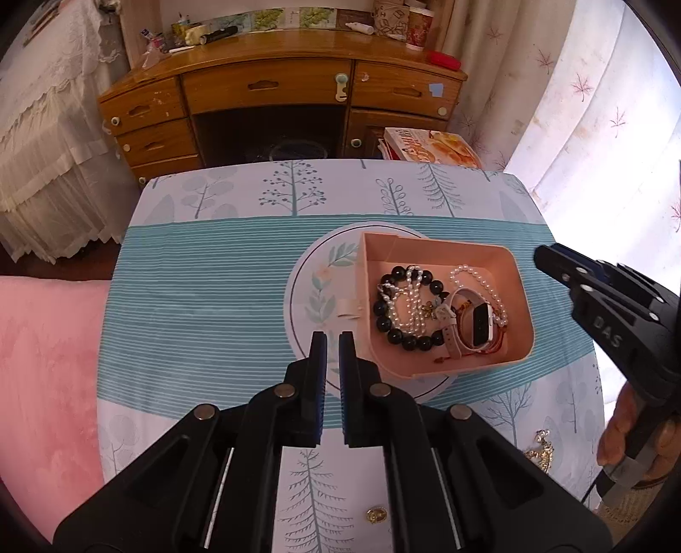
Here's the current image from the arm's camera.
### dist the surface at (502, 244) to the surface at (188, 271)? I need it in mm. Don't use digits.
four hundred six millimetres

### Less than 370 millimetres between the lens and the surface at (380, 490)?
yes

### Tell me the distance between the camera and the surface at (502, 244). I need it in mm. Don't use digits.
three hundred fourteen millimetres

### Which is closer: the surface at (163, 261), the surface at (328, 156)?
the surface at (163, 261)

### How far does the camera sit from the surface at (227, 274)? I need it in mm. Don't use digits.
two hundred sixty-four millimetres

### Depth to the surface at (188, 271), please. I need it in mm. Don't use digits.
two hundred sixty-two millimetres

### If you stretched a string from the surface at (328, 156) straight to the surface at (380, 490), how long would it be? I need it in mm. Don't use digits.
one thousand eighty-five millimetres

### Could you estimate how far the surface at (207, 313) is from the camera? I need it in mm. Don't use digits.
two hundred forty-one millimetres

